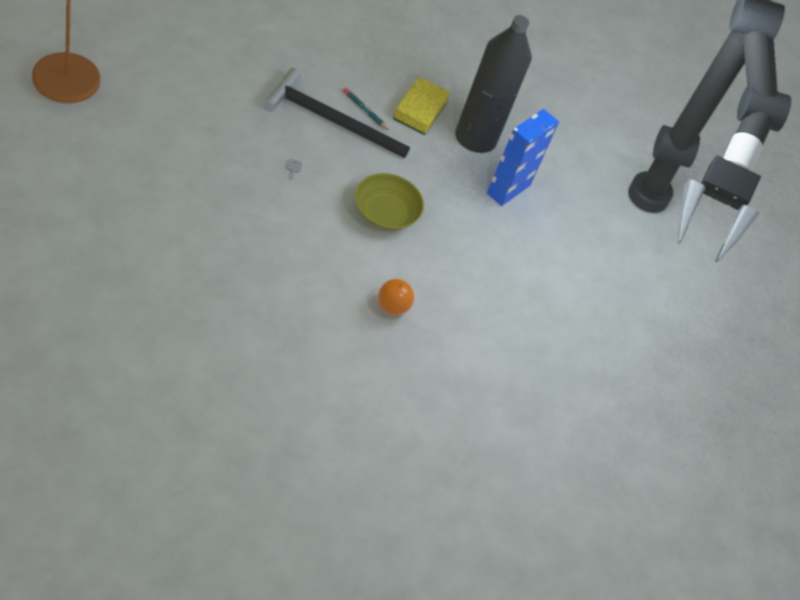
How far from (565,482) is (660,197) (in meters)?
0.684

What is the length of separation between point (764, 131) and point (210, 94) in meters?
1.037

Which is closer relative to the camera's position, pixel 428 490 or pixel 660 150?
pixel 428 490

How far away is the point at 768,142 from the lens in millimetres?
2939

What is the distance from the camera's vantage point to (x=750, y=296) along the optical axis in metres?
2.667

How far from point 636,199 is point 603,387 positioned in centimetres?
45.4

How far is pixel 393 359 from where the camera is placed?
2.395 metres

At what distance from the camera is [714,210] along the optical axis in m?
2.783

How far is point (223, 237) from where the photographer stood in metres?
2.469

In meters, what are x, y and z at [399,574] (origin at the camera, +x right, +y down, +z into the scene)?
(-0.001, 0.426, 2.158)

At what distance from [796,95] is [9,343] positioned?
70.12 inches

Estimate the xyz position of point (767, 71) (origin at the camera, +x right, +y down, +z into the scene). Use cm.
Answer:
(61.7, -38.3, 233.1)

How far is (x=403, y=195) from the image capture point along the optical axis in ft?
8.549

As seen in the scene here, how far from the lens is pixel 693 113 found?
99.48 inches

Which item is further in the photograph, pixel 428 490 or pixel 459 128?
pixel 459 128

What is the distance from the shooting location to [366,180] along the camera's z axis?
258.2 cm

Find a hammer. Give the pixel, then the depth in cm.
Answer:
(329, 113), 267.5 cm

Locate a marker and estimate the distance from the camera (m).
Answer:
[365,108], 2.720 m

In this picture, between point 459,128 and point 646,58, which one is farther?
point 646,58
